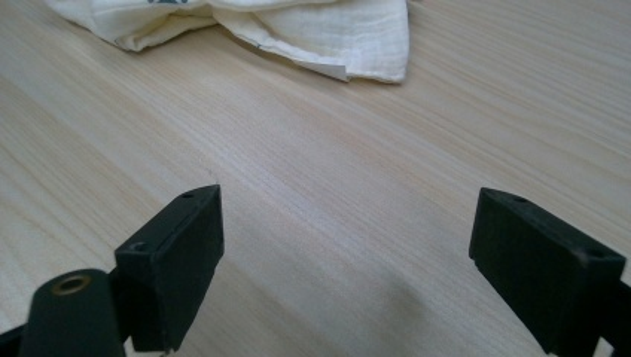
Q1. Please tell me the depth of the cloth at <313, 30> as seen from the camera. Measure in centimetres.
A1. The depth is 17.7 cm.

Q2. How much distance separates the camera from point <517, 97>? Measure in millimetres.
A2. 184 mm.

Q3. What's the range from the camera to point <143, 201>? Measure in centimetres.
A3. That's 12.8 cm.

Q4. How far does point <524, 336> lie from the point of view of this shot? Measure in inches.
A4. I'd estimate 4.5 in.

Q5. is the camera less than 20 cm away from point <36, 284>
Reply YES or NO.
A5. YES

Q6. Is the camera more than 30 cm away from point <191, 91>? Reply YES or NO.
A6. NO

